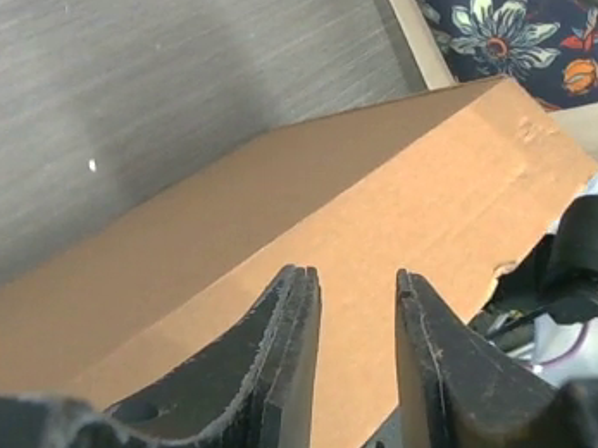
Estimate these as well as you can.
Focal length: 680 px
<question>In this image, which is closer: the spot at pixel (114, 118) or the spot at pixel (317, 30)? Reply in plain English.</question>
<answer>It looks like the spot at pixel (114, 118) is nearer.</answer>
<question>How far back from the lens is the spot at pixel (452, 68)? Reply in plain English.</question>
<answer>Around 20.7 in.</answer>
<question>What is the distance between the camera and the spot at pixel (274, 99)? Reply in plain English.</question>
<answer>The spot at pixel (274, 99) sits about 17.7 in away.</answer>
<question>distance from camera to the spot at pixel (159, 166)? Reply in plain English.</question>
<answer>That's 15.4 in.</answer>
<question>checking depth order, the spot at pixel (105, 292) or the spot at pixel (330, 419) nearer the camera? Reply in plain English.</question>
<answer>Looks like the spot at pixel (330, 419).</answer>
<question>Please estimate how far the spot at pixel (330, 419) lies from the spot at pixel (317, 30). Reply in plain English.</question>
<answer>Close to 13.7 in.</answer>
